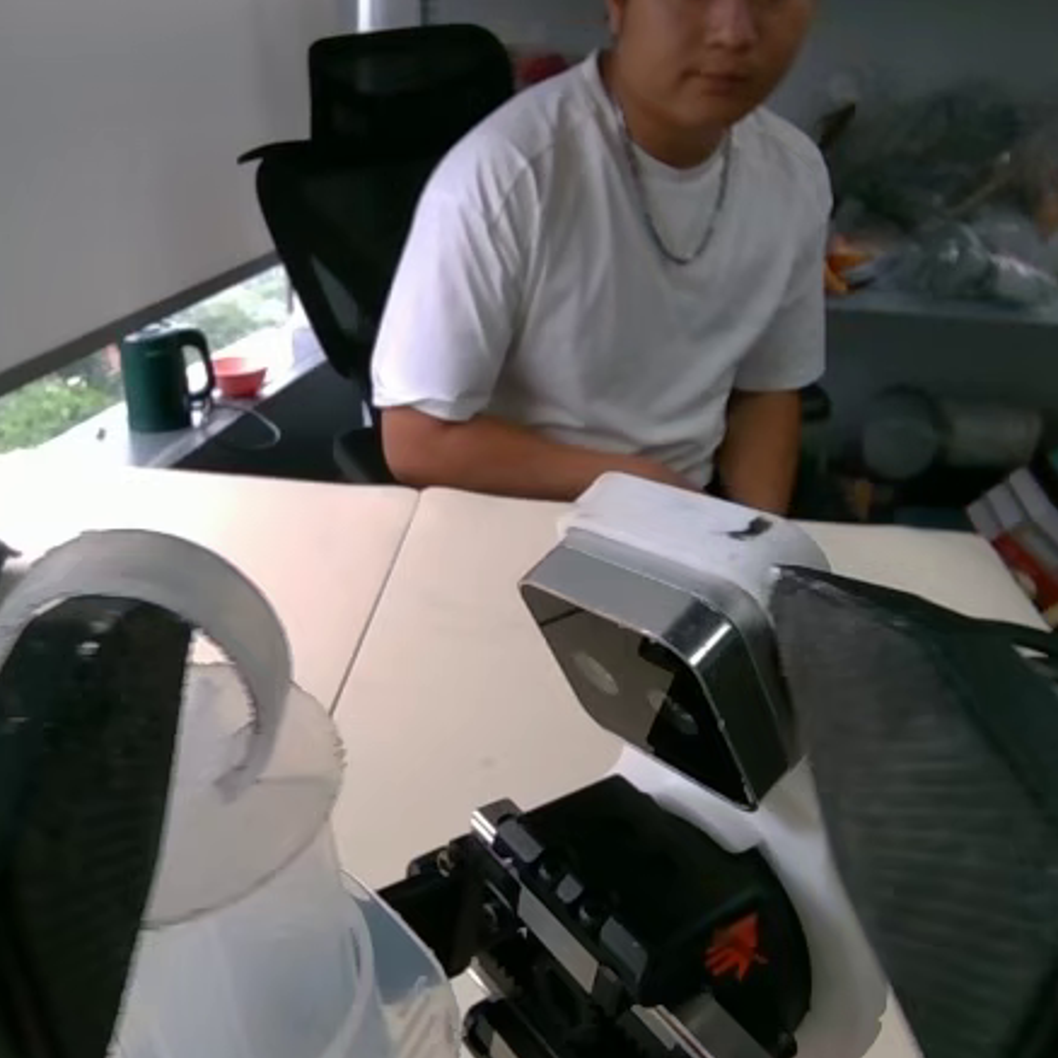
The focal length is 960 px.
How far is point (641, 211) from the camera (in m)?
0.878
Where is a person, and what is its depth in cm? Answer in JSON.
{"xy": [634, 259], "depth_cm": 89.1}
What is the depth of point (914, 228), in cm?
140.3
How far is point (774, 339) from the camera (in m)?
1.005
